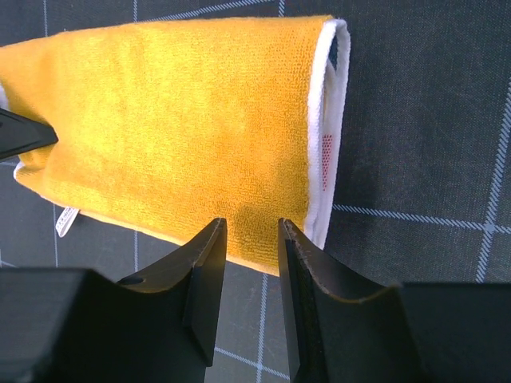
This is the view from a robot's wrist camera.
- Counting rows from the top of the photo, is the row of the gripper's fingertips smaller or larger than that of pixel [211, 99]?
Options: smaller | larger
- larger
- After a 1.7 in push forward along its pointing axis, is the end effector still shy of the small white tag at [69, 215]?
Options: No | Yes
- Yes
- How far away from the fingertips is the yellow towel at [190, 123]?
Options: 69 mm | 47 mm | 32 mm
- 69 mm
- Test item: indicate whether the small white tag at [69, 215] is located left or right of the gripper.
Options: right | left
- left
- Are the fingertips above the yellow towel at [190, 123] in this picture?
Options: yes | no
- no
